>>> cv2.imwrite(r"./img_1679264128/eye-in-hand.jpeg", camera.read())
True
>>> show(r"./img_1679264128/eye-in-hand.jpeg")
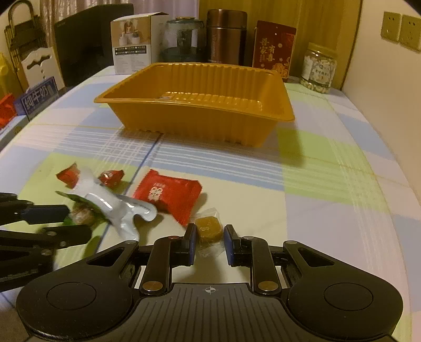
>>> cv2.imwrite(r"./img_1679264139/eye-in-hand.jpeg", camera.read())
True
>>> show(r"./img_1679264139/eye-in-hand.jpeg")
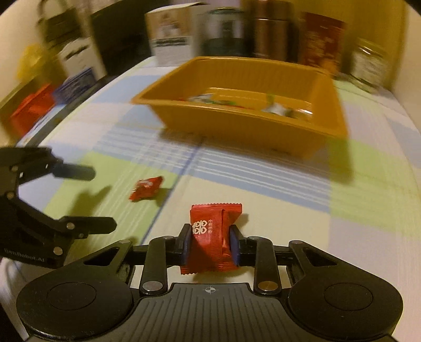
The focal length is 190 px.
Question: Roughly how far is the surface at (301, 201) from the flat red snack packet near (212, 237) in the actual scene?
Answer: Roughly 112 millimetres.

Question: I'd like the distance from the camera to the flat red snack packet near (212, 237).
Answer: Roughly 128 millimetres.

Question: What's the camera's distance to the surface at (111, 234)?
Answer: Roughly 183 millimetres.

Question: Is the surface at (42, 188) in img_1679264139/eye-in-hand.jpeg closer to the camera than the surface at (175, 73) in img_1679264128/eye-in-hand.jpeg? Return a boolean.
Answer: True

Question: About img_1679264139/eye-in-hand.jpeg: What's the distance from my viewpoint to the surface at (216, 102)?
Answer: Roughly 290 millimetres.

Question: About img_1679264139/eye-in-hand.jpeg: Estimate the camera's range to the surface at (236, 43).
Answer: Roughly 410 millimetres.

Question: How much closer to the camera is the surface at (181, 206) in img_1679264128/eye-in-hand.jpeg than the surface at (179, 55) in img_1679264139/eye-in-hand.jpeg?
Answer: 281 millimetres.

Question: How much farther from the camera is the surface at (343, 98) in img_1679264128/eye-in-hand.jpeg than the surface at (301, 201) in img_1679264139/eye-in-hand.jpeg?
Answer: 276 millimetres.

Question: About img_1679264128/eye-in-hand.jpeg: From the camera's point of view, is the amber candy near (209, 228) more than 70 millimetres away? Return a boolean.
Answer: True

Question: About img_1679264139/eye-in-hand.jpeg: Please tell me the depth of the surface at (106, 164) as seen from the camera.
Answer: Roughly 252 millimetres.

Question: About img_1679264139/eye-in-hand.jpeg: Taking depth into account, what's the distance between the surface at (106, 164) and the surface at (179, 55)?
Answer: Roughly 385 millimetres.

